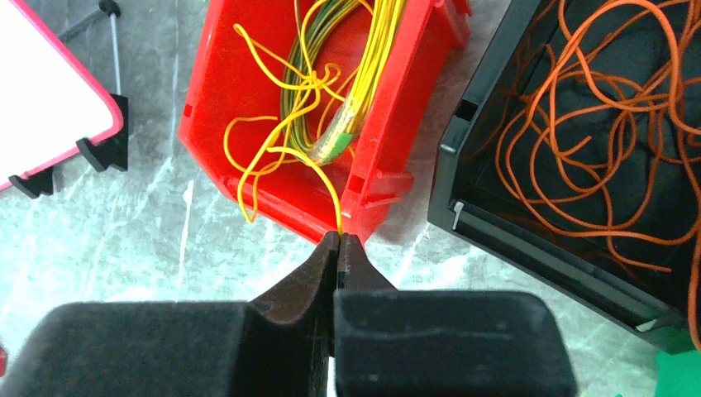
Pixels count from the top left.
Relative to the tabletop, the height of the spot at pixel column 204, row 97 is 0.074 m.
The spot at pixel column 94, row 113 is 0.057 m above the tabletop.
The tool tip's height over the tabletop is 0.090 m.
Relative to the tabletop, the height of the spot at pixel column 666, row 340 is 0.037 m.
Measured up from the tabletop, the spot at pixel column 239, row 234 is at 0.000 m.
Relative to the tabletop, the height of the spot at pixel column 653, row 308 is 0.044 m.
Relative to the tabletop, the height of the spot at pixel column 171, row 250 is 0.000 m.
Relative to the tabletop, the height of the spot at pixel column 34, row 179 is 0.023 m.
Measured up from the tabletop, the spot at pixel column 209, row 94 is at 0.072 m.
